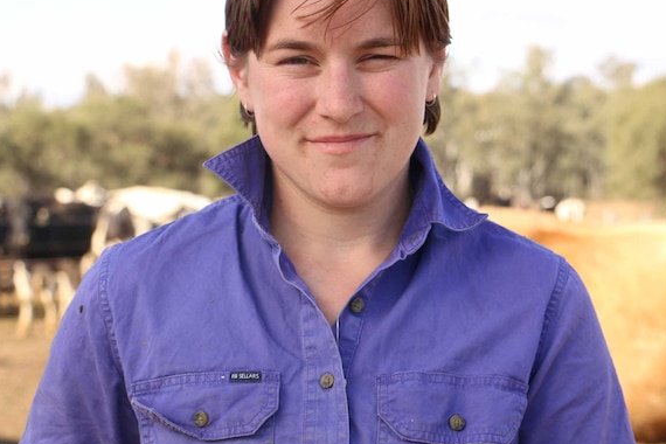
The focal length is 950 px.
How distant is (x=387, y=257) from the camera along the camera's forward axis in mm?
1551

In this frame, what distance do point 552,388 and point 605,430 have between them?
105mm

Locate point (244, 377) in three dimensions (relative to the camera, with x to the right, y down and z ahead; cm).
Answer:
(-13, 23, 142)

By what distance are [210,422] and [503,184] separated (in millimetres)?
50898

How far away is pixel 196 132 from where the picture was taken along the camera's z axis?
48514 mm

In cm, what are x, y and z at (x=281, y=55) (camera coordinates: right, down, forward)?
(-8, -25, 145)

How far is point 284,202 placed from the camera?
161 cm

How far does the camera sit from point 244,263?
1.55 metres

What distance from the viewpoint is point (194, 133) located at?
47203 millimetres

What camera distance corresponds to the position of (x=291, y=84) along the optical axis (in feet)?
4.74

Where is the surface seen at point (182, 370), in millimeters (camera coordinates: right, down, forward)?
(-227, 225, 1450)

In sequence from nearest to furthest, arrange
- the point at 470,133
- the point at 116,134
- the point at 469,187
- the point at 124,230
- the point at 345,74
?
1. the point at 345,74
2. the point at 124,230
3. the point at 469,187
4. the point at 116,134
5. the point at 470,133

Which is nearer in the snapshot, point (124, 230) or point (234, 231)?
point (234, 231)

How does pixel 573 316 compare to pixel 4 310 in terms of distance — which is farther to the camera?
pixel 4 310

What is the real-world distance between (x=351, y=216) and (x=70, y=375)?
509 mm

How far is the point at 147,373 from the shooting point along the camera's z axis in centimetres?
146

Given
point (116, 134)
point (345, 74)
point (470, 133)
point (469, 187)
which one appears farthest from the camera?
point (470, 133)

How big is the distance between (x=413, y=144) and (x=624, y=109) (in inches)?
1706

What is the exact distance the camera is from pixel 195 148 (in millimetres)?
45805

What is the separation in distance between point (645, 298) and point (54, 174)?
37262 mm

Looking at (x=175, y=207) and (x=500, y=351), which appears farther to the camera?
(x=175, y=207)

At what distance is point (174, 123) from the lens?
157 ft

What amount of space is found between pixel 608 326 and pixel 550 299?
3.74 meters
